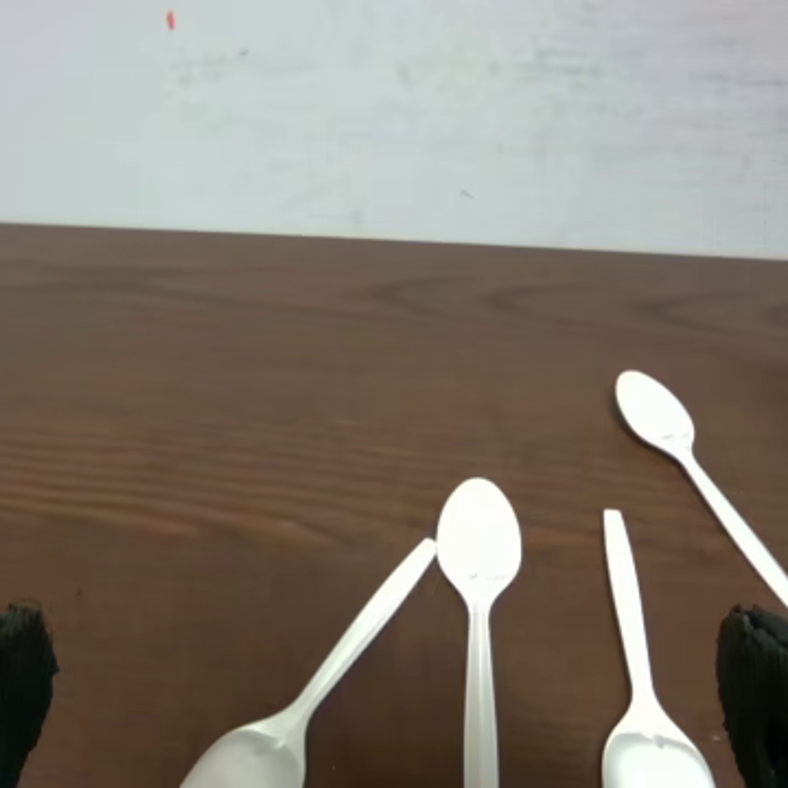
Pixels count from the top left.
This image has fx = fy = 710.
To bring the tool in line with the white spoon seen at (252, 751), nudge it left.
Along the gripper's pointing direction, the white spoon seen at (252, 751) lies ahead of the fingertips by 9 cm.
